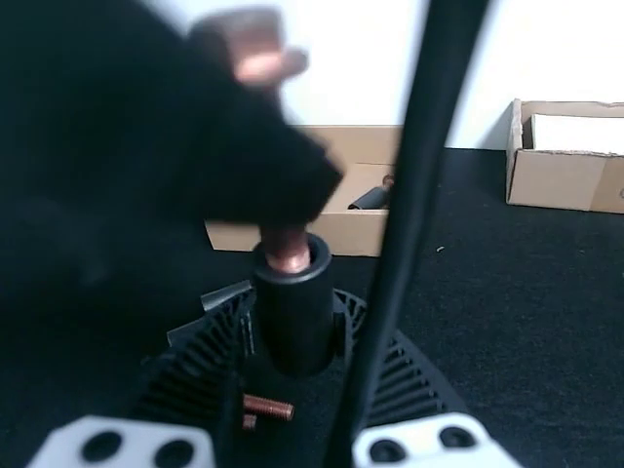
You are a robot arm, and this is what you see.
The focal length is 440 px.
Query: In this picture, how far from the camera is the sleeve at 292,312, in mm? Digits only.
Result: 106
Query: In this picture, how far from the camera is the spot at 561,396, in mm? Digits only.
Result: 214
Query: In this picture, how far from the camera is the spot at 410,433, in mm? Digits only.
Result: 76
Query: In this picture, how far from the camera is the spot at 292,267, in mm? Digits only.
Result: 102
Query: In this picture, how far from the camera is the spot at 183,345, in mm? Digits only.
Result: 97
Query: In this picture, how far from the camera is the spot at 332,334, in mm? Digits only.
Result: 119
